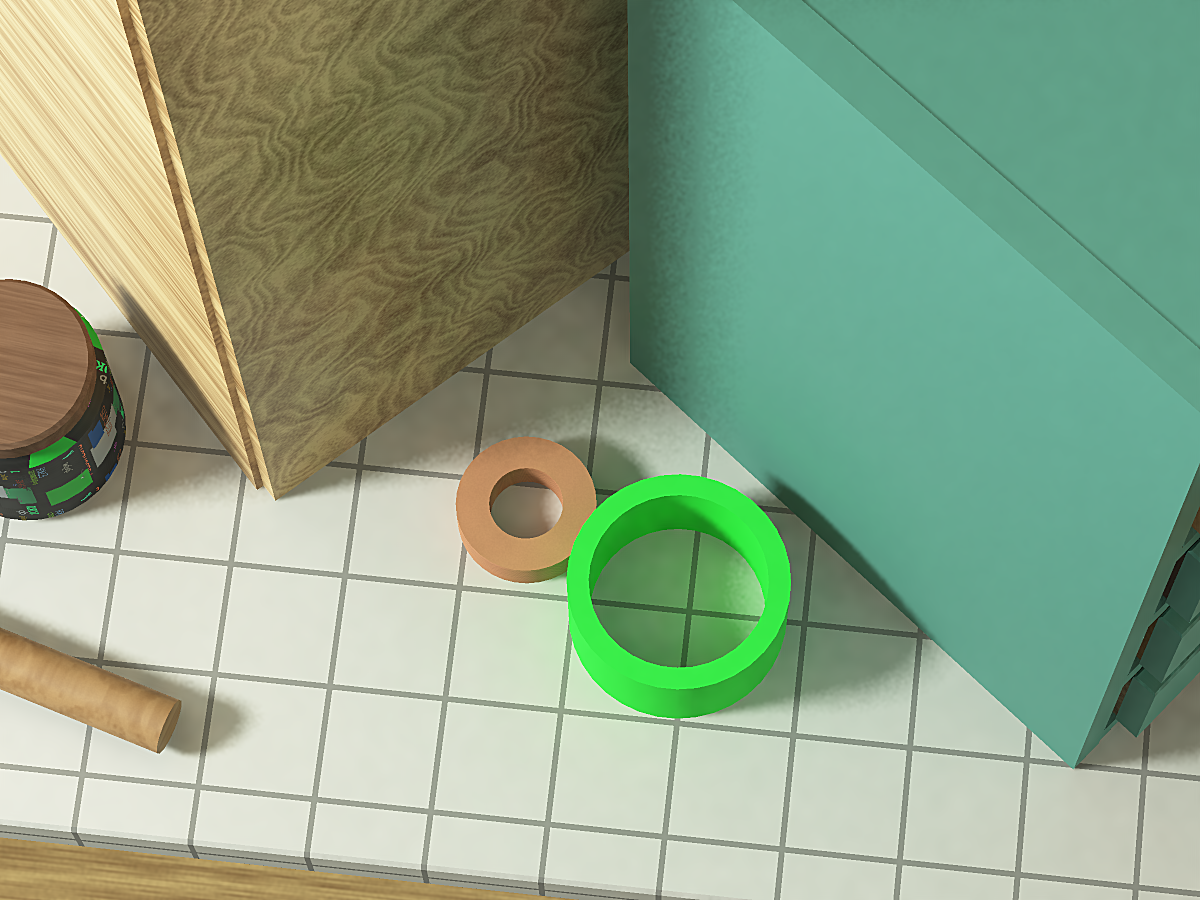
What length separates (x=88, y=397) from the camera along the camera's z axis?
1710 millimetres

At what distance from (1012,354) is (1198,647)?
0.992 ft

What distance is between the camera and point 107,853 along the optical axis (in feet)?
8.875

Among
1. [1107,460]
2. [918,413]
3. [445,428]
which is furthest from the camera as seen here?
[445,428]

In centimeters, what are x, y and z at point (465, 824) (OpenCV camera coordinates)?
(-5.7, 15.9, 173.8)

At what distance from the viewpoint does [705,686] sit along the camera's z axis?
67.24 inches

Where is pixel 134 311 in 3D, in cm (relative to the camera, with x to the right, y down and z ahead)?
(-20.2, -6.0, 177.0)

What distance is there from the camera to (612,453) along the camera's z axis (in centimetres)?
179.1

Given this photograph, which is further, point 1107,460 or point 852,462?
point 852,462

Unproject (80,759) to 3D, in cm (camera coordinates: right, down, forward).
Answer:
(-22.3, 13.3, 174.9)

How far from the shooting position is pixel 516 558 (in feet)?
5.761

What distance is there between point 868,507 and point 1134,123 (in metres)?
0.369

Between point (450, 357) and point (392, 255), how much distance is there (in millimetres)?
155

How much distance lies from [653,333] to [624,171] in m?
0.070

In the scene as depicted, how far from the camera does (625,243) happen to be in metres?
1.809

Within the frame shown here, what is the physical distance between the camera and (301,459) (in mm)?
1762

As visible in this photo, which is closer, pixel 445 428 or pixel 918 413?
pixel 918 413

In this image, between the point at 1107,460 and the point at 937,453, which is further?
the point at 937,453

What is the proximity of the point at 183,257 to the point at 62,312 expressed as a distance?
7.53 inches

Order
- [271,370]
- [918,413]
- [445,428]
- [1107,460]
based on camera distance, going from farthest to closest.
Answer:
[445,428] > [271,370] > [918,413] > [1107,460]

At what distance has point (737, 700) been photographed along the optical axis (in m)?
1.753

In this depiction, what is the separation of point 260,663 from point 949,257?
1.593 feet

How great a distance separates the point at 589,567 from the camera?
1.724 m
